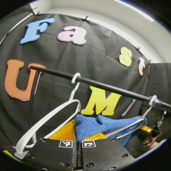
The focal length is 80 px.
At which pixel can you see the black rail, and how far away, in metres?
(107,87), 0.172 metres

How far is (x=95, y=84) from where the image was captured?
0.18m

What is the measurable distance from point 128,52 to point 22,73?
37.47 inches

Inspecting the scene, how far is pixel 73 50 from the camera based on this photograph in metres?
0.45

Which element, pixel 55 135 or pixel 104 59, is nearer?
pixel 55 135

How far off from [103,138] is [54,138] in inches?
2.45

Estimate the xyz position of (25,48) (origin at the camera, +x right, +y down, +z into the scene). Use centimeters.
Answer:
(-38.9, -29.0, 32.5)

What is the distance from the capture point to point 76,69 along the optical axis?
48.3 centimetres

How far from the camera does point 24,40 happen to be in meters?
0.30

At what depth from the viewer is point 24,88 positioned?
380 millimetres

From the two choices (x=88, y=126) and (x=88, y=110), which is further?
(x=88, y=110)

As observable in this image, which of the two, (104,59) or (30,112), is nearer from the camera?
(30,112)

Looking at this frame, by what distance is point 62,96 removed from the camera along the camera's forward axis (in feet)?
1.54

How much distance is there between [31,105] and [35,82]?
0.11 m

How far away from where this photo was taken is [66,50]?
436 millimetres

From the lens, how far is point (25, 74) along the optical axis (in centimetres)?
36.9

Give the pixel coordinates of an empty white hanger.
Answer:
(50, 116)

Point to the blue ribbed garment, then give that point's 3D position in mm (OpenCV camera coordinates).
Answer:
(93, 124), at (14, 69, 104)

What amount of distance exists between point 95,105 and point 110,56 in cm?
45.6

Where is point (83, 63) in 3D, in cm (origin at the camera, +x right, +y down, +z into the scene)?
(-1.3, -17.0, 49.3)
